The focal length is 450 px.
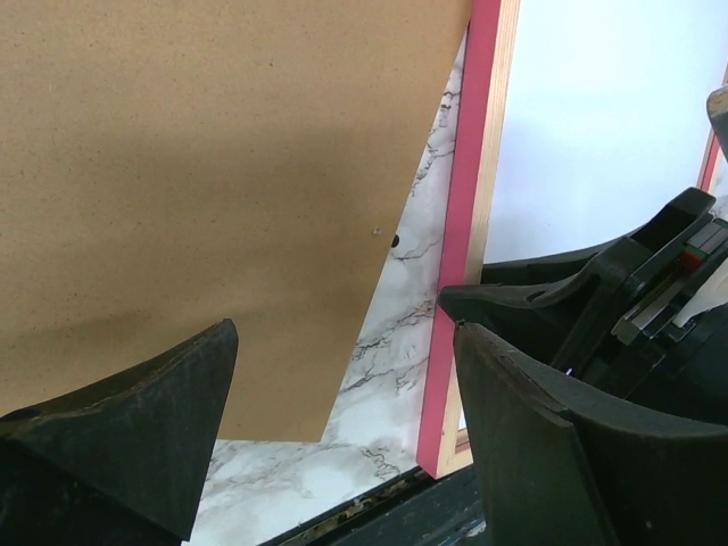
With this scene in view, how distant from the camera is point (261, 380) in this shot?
0.22 metres

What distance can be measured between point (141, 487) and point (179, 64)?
0.15m

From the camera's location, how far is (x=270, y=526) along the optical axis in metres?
0.24

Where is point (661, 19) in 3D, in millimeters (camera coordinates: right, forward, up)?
(225, 338, 198)

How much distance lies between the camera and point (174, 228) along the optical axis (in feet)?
0.58

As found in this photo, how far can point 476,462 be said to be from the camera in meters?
0.12

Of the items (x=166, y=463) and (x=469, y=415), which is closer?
(x=166, y=463)

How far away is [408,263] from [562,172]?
5.73 inches

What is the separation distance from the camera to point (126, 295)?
17.4cm

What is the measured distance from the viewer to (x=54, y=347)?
0.16m

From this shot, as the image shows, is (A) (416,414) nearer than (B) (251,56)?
No

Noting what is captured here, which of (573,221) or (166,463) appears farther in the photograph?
(573,221)

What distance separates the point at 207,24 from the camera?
167 mm

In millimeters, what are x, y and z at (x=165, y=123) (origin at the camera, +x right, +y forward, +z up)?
(-76, 167, 59)

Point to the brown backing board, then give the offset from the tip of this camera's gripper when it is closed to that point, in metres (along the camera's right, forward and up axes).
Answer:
[195, 171], offset (-0.062, 0.028, 0.062)

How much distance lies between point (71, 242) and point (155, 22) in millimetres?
85

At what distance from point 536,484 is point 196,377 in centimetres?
8.1

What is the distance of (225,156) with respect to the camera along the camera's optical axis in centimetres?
18.2
